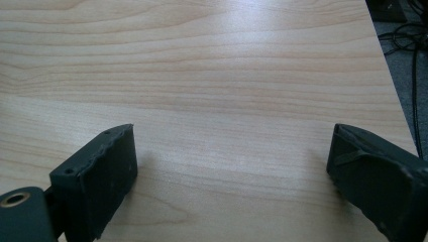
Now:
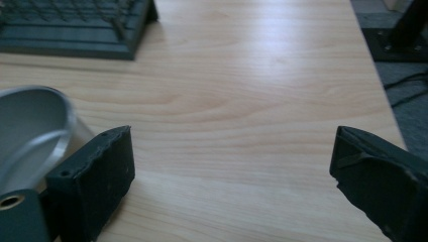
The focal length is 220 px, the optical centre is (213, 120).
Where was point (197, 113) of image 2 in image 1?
[111, 21]
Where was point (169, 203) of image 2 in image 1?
[50, 138]
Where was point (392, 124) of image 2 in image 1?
[370, 34]
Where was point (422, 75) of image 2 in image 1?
[390, 34]
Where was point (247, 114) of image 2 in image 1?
[182, 22]
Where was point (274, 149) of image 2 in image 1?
[213, 64]
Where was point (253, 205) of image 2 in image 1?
[176, 135]
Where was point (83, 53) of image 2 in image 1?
out of view
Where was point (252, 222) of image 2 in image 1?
[171, 158]
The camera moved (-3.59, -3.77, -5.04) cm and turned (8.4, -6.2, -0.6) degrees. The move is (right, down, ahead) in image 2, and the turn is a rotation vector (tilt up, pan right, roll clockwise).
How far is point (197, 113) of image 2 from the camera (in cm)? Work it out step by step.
Same point in image 1: (111, 21)
Lens distortion: small
With the camera's turn undone = (111, 21) rotated by (-8.4, 6.2, 0.6) degrees = (144, 60)
Disparity in x = 144 − 197 = -53 px
Pixels from centre = 144 − 213 = -69 px
Depth = (focal length × move right − pixels from centre × move ahead) / disparity = (220 × (-3.59) − (-69) × (-5.04)) / (-53) = (-789.8 − 347.76) / (-53) = -1137.56 / (-53) = 21.5 cm
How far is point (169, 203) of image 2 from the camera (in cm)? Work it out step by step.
Same point in image 1: (50, 138)
Lens distortion: small
With the camera's turn undone = (50, 138) rotated by (-8.4, 6.2, 0.6) degrees = (81, 167)
Disparity in x = 81 − 169 = -88 px
Pixels from centre = 81 − 213 = -132 px
Depth = (focal length × move right − pixels from centre × move ahead) / disparity = (220 × (-3.59) − (-132) × (-5.04)) / (-88) = (-789.8 − 665.28) / (-88) = -1455.08 / (-88) = 16.5 cm
